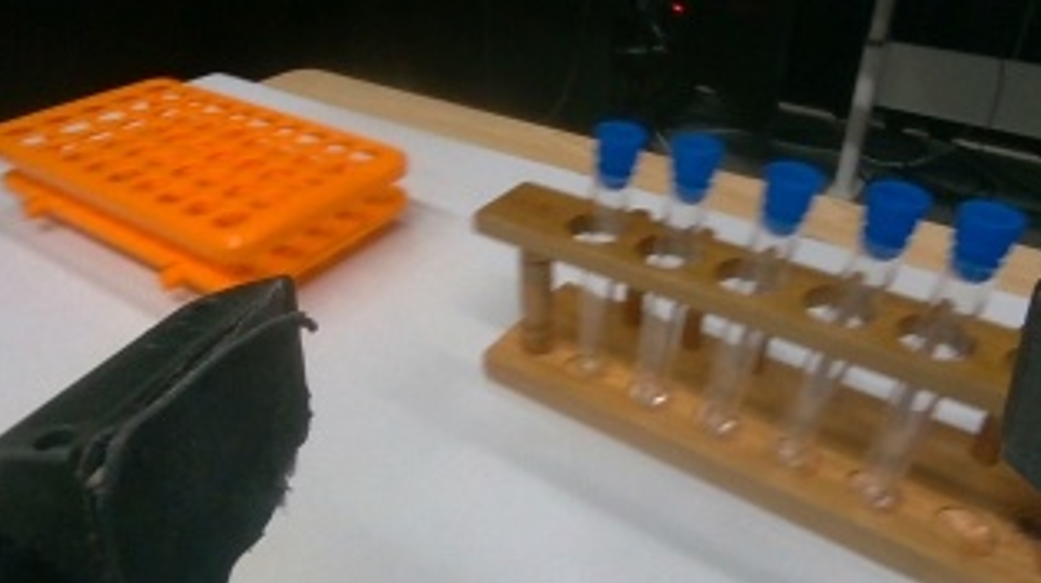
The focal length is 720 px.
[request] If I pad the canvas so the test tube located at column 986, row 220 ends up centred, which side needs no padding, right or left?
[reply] Left
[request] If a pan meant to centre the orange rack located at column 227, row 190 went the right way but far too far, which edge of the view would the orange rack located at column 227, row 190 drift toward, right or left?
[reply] Right
